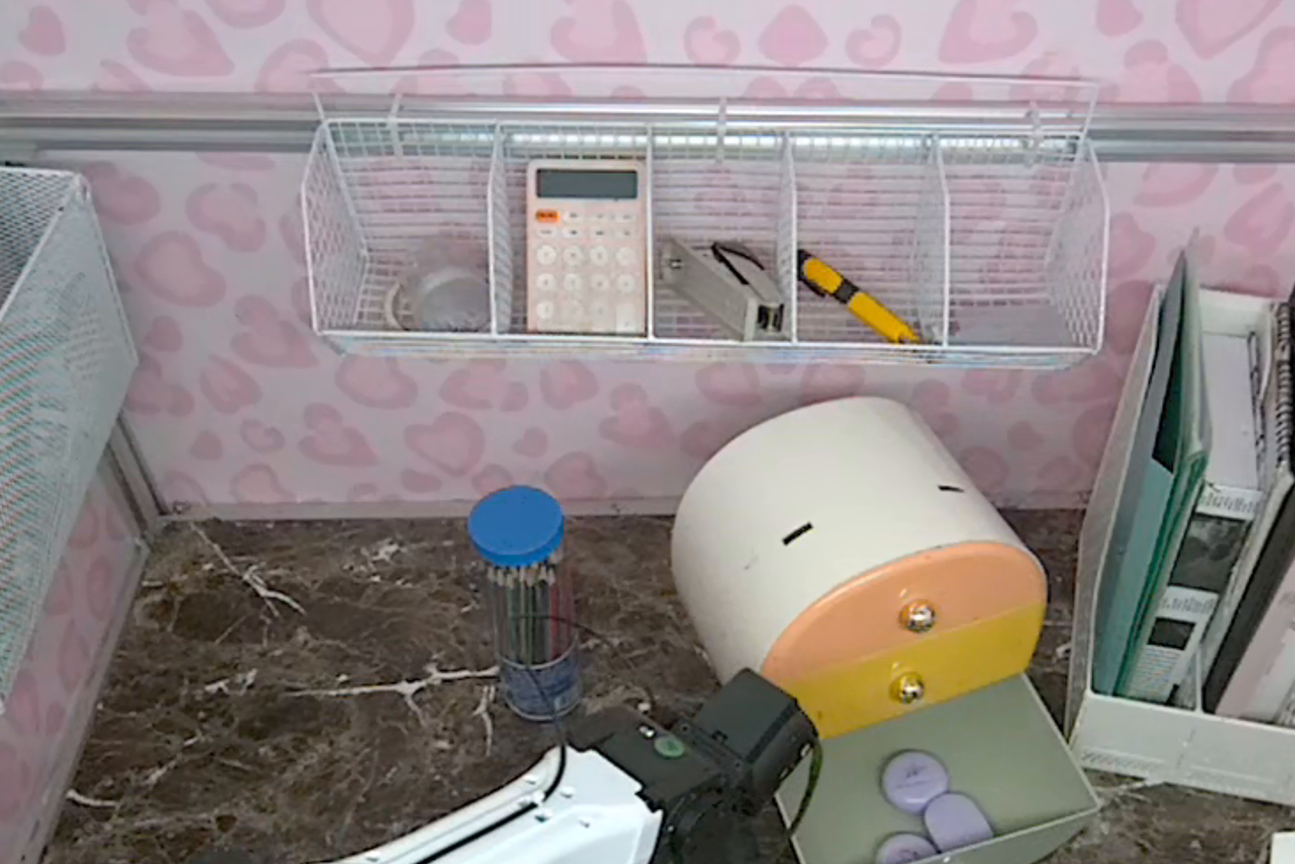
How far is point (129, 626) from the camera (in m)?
1.185
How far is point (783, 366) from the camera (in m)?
1.167
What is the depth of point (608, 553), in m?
1.204
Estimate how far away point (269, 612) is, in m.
1.166
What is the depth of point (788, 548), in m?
0.886
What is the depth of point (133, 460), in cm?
121.5
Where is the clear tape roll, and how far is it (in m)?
(454, 301), 0.996 m
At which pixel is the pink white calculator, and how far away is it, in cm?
(587, 228), 96.5 cm
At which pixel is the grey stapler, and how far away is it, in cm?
(709, 272), 103.4 cm
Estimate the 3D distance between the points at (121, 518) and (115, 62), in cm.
43.6
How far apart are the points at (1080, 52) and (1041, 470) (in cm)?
40.9
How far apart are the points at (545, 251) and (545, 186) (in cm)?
4.7
